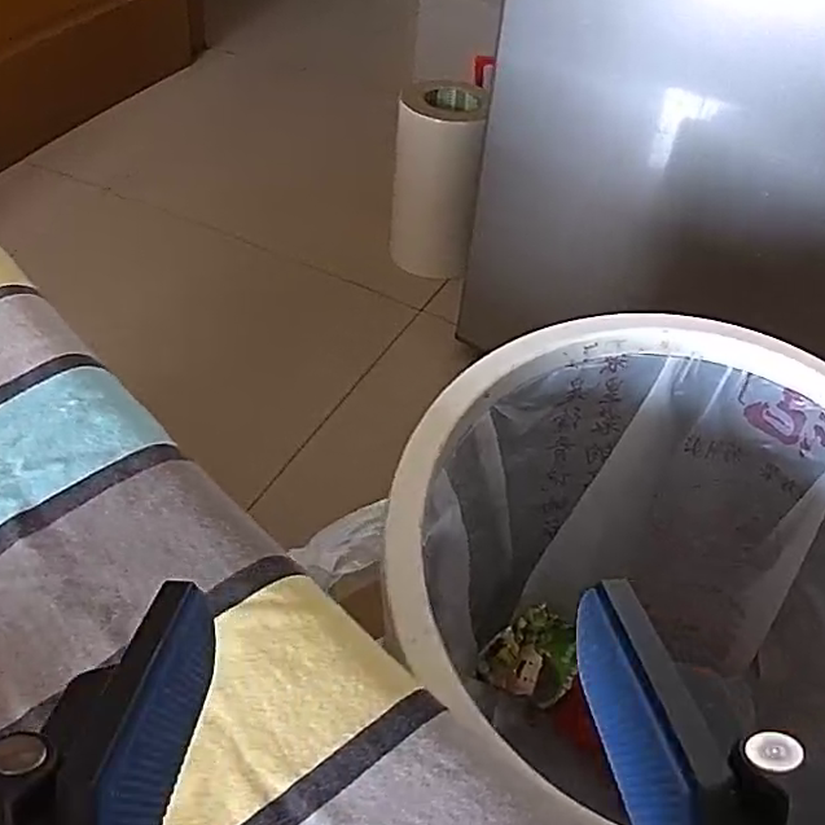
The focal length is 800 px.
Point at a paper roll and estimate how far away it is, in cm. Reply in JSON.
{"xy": [443, 117], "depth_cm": 94.7}
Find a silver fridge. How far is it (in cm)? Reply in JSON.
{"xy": [751, 65], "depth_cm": 58.0}
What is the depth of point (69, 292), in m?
1.054
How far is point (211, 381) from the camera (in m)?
0.952
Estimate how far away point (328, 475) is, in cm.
86.2
